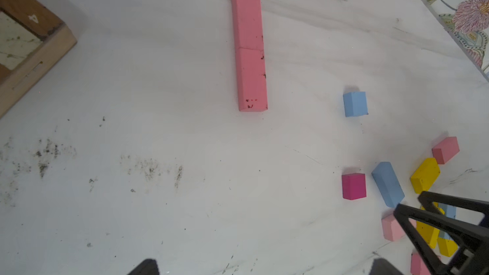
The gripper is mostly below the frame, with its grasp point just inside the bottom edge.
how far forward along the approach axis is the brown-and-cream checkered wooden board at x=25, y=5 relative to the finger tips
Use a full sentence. In the gripper's forward direction, the gap from the tips to the brown-and-cream checkered wooden board at x=25, y=5 measures 0.108 m.
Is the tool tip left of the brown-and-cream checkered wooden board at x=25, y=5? no
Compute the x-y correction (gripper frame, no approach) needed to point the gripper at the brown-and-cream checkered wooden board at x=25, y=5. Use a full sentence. The alignment correction needed for the brown-and-cream checkered wooden board at x=25, y=5 in the gripper's own frame is 0.159 m left and 0.100 m up.
